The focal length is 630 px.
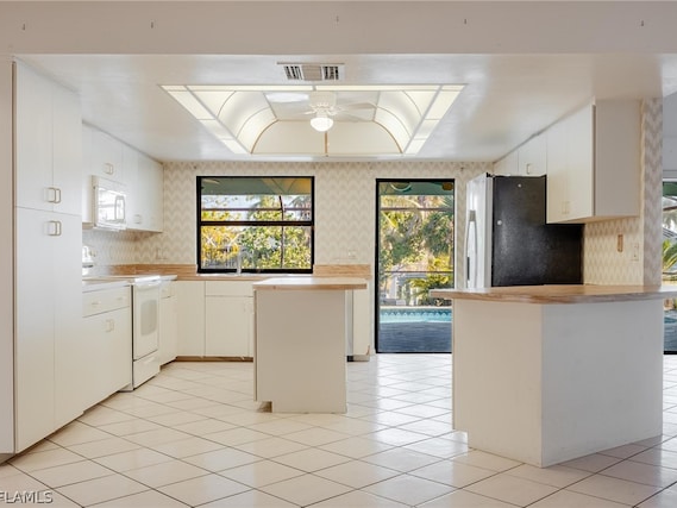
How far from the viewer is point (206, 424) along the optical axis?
13.2 feet

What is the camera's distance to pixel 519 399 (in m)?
3.22

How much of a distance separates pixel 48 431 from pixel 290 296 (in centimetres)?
164

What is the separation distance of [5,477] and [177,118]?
276 cm

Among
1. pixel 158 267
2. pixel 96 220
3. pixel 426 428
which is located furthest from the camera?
pixel 158 267

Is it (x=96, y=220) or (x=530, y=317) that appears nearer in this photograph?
(x=530, y=317)

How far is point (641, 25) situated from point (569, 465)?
2.30 metres

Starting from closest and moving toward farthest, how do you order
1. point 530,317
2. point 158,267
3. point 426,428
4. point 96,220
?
point 530,317 → point 426,428 → point 96,220 → point 158,267

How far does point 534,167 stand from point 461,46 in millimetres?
2436

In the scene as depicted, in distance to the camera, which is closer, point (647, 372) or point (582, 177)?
point (647, 372)

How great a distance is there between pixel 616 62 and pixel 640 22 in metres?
0.23

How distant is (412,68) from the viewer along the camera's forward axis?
349 cm

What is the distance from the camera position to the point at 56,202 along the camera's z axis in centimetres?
366

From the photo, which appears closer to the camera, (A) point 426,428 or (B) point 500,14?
(B) point 500,14

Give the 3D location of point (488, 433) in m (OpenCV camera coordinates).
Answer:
(0.81, 0.97, 3.38)

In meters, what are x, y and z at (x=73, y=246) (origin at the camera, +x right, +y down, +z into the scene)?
(-1.63, -0.04, 3.90)

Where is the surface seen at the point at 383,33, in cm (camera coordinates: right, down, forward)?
(24, -115, 328)

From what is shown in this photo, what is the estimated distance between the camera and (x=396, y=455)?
3331mm

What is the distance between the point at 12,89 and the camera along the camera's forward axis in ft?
10.8

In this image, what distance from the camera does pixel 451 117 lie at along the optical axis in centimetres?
468

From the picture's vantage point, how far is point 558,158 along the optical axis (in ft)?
15.9

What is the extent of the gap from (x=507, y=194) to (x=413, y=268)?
3.11 m

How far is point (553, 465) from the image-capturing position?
316 cm
